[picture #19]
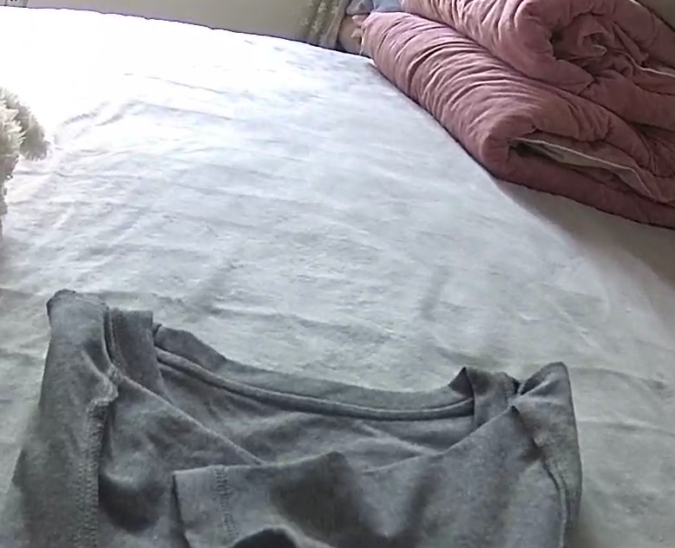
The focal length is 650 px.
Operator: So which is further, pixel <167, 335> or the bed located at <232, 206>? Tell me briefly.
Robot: It's the bed located at <232, 206>.
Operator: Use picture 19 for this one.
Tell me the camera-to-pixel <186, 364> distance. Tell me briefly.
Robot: It's about 31.0 centimetres away.
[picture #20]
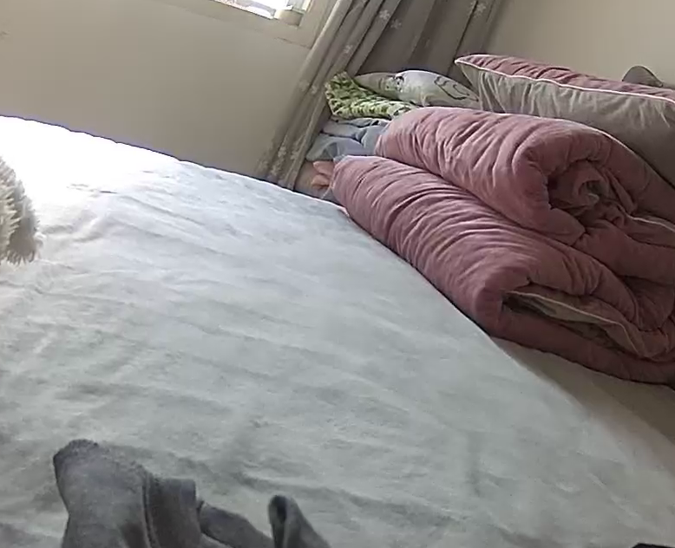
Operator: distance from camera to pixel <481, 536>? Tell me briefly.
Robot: Looks like 30.4 centimetres.
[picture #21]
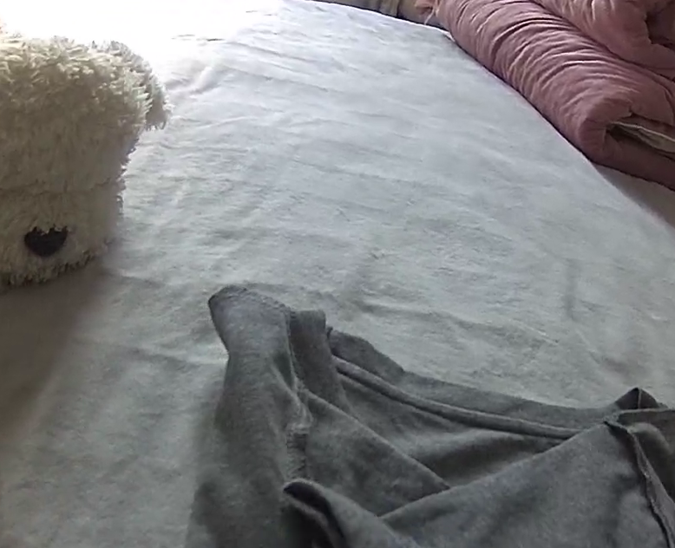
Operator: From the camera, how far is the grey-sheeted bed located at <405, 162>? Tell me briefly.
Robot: About 55.1 centimetres from the camera.
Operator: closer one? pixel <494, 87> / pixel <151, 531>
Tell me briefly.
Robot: Pixel <151, 531> is in front.
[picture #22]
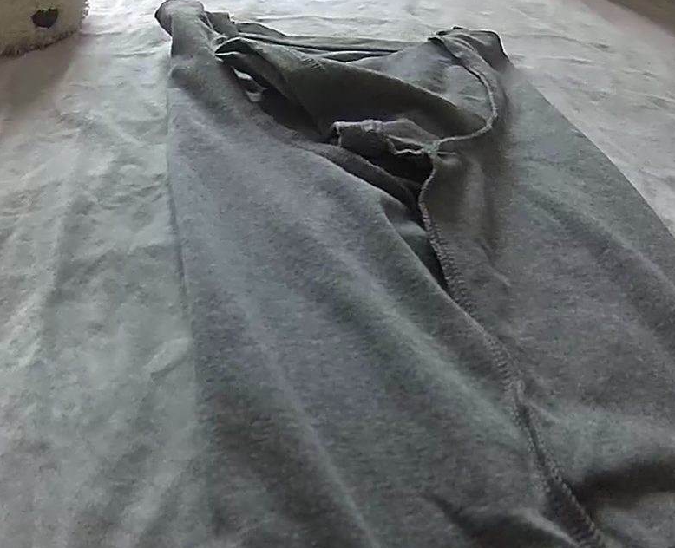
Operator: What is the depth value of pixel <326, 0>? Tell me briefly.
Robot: Around 57.3 centimetres.
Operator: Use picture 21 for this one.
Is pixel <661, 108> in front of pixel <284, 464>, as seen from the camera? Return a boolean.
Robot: false
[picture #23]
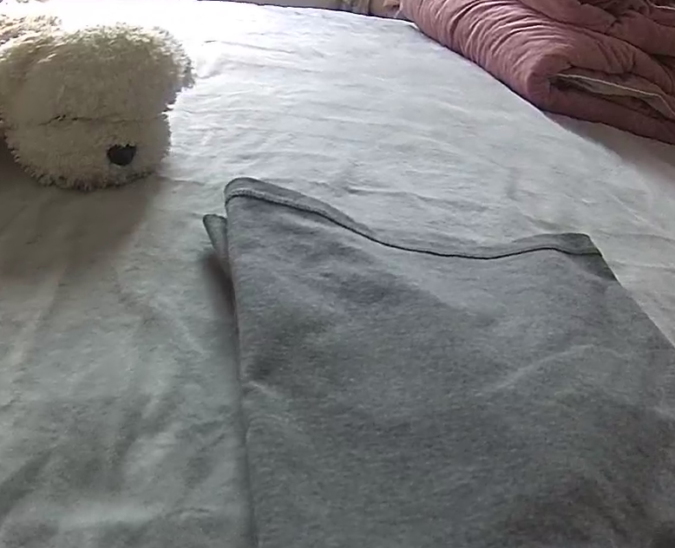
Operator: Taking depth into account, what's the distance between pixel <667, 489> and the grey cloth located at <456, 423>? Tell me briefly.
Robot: Somewhere around 10.1 centimetres.
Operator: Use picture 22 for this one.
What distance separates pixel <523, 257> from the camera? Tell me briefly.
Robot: Approximately 27.6 centimetres.
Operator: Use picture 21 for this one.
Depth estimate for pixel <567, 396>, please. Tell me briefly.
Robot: 33.1 centimetres from the camera.
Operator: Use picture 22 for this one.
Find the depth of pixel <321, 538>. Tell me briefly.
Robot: I'd estimate 15.7 centimetres.
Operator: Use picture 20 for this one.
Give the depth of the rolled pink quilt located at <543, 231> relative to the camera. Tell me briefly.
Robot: Roughly 84.1 centimetres.
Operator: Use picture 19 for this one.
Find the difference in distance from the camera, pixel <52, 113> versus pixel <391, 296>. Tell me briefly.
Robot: 15.8 centimetres, approximately.
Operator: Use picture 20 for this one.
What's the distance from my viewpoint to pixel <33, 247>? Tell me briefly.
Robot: Depth: 31.3 centimetres.
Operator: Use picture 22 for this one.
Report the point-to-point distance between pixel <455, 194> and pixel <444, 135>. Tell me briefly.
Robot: It's about 5.2 centimetres.
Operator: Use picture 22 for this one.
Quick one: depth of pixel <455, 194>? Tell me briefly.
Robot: Pixel <455, 194> sits about 28.8 centimetres away.
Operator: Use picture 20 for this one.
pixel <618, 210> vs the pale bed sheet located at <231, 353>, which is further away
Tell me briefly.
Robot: Pixel <618, 210>, it's more distant.
